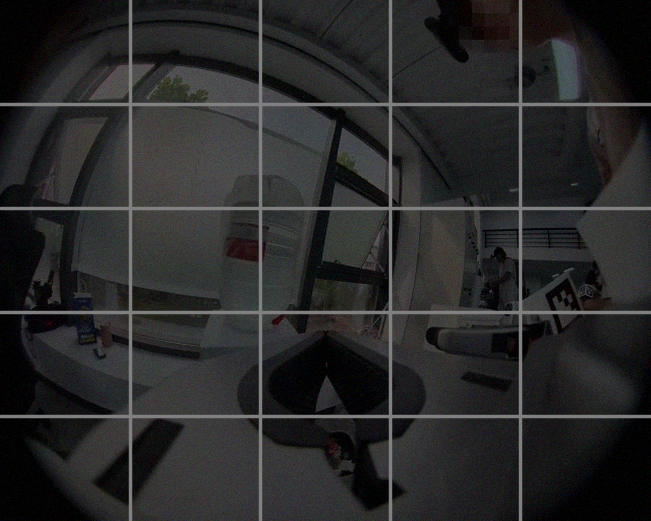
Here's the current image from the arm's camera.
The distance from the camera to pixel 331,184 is 1097 millimetres.
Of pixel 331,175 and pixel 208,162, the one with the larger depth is pixel 331,175.
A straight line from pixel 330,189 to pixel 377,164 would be 933 millimetres long.
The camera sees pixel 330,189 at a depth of 1095 millimetres.
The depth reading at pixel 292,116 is 997 millimetres.
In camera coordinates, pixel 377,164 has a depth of 1580 millimetres.
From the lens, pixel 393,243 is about 1534 millimetres away.
